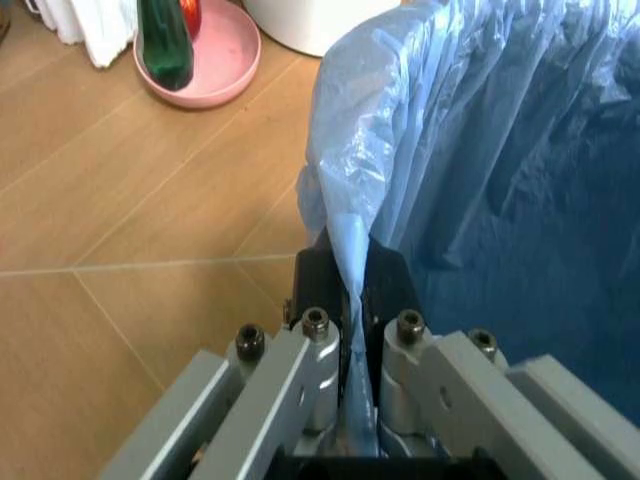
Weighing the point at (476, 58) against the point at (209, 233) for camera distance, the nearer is the point at (476, 58).
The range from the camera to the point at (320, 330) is 0.09 m.
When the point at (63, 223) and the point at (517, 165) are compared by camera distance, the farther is the point at (63, 223).
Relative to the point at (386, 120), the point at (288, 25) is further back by 0.50 m.
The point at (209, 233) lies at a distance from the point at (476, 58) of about 0.38 m.
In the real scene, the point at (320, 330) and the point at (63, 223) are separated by 0.49 m, point to point.
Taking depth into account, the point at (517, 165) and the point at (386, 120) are 0.13 m apart.
